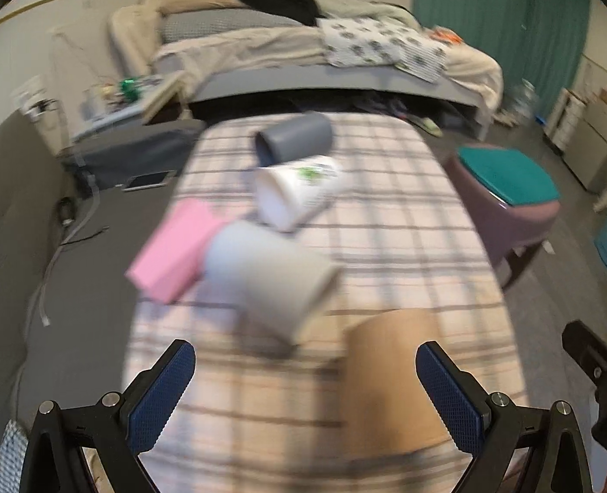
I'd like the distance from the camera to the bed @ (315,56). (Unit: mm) 1089 mm
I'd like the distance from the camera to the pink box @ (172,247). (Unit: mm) 219 mm
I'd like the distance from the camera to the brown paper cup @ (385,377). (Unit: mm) 136 mm
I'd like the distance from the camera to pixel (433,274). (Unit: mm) 254 mm
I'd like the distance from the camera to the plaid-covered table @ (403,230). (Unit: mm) 289 mm
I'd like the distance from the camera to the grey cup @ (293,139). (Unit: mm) 311 mm
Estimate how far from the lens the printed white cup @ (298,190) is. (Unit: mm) 251 mm
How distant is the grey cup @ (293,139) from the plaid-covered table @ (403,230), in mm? 170 mm
